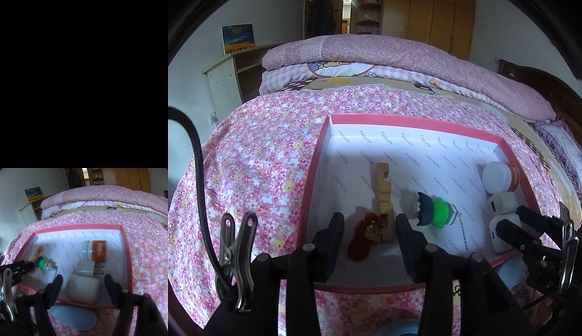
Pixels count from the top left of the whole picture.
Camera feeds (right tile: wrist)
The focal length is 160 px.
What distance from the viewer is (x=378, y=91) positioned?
0.322 m

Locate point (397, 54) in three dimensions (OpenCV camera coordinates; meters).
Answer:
(0.116, -0.480, 0.476)

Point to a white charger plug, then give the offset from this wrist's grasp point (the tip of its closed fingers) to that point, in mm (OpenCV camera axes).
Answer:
(501,203), offset (147, -6, -4)

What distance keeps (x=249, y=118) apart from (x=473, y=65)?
977 mm

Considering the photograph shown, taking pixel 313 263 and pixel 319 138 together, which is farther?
pixel 319 138

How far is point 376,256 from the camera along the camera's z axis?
4.56 inches

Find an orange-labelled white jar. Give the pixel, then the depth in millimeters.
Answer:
[499, 177], 139 millimeters

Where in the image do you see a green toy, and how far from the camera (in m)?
(436, 212), 0.123 m

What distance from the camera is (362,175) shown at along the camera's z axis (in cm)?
16.1

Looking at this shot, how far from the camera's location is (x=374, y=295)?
9.9 centimetres

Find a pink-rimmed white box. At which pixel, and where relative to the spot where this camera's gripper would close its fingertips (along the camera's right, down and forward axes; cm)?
(313, 181), offset (-4.7, -3.1, -0.1)

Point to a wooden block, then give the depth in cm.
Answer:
(382, 194), 14.1 cm

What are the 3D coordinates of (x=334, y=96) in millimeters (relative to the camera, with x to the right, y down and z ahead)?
(-72, -168, 296)

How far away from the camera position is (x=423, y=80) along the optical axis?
21.67 inches

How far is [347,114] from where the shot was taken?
0.573 ft

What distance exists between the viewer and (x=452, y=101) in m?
0.393

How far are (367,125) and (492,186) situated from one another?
17.3cm

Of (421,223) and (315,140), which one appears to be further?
(315,140)

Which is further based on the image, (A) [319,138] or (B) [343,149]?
(B) [343,149]

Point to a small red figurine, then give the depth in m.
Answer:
[367,237], 0.113 m

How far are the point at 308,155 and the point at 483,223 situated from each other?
21.7 cm

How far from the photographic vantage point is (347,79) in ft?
1.648

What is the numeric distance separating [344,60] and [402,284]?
0.682m
